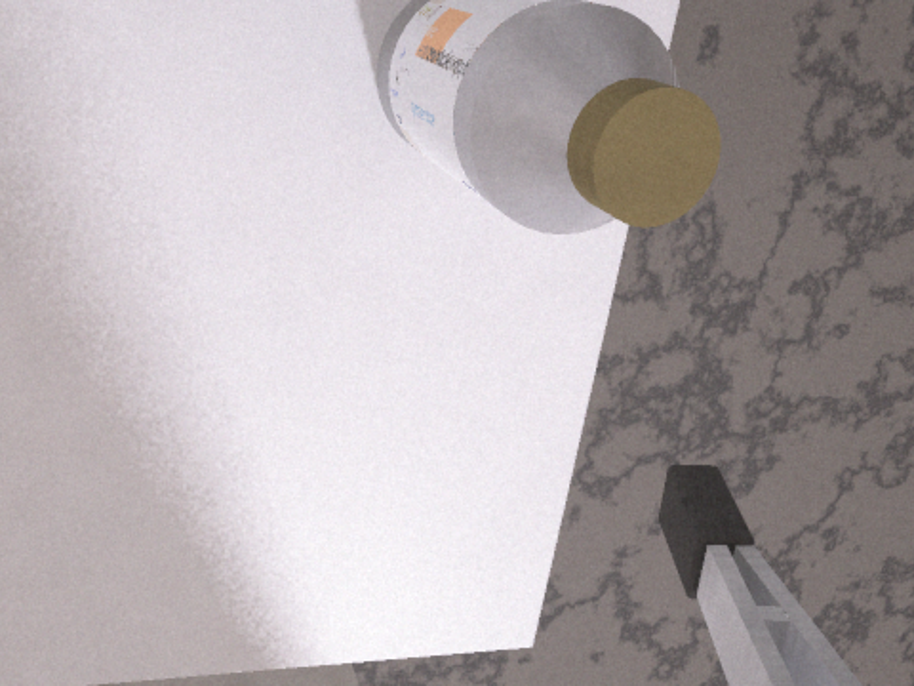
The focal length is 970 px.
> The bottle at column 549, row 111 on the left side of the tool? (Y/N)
N
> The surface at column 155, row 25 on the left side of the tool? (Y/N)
Y
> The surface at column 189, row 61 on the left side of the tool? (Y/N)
Y
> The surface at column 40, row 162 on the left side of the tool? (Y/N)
Y
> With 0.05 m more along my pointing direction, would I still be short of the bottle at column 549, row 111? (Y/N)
Y
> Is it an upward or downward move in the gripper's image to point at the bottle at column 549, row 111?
up
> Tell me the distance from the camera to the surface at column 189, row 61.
0.293 m
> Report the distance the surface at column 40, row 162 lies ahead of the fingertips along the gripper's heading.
0.182 m
